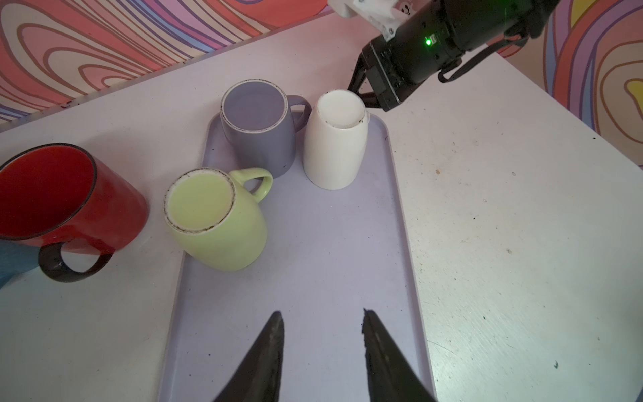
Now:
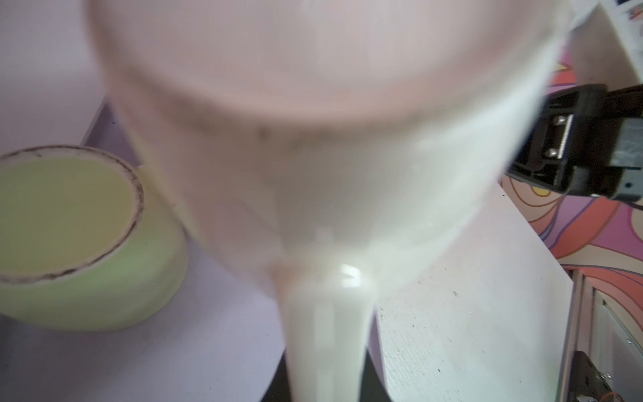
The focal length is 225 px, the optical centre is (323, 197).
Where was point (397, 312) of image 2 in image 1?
[437, 267]
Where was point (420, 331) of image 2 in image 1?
[463, 284]
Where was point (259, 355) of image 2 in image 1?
[319, 293]
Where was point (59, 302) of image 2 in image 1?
[208, 248]
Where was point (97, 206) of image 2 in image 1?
[215, 200]
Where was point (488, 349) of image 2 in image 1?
[551, 304]
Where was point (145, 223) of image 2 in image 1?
[237, 206]
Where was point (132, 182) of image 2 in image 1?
[228, 185]
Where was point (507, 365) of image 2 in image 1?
[578, 321]
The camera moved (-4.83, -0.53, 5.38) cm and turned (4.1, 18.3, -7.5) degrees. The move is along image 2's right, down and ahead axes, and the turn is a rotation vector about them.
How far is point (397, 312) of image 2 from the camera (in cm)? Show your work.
Match in image 1: (437, 267)
Lens distortion: small, but non-square pixels can throw off triangulation
Estimated depth ≈ 25.7 cm
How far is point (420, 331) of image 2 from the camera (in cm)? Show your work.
Match in image 1: (463, 284)
Lens distortion: small, but non-square pixels can throw off triangulation
Estimated depth ≈ 26.0 cm
